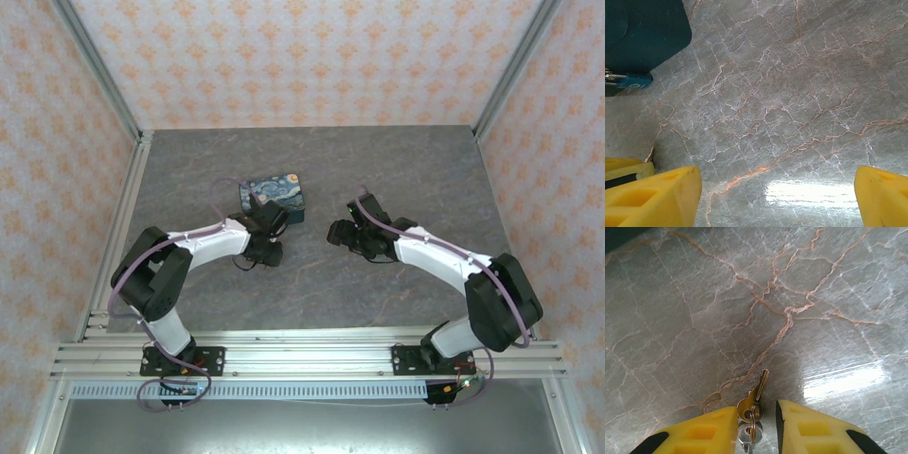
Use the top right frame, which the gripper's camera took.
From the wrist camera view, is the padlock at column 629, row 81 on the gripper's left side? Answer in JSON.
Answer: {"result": true}
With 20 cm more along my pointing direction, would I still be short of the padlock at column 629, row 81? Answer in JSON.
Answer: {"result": false}
